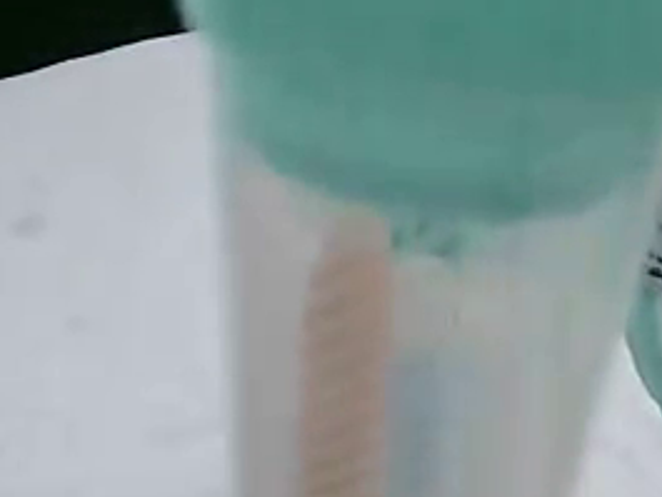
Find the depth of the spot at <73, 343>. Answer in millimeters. Roughly 338 mm.
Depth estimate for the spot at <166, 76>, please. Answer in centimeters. 45.6 cm or so.
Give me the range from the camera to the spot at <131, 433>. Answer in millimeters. Its depth is about 310 mm.
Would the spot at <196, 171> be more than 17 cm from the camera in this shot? Yes.
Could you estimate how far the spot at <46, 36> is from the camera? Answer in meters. Around 0.669 m.
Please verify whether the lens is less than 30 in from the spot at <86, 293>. Yes.
